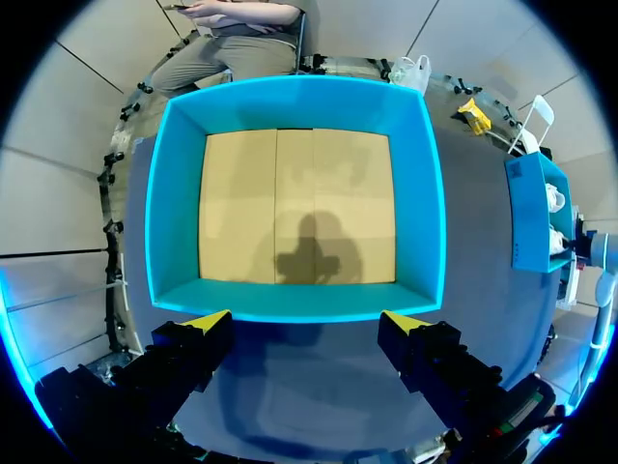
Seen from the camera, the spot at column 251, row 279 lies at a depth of 33.8cm.
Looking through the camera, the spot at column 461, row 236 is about 34.6cm away.
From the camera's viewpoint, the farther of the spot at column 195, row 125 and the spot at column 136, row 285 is the spot at column 136, row 285.
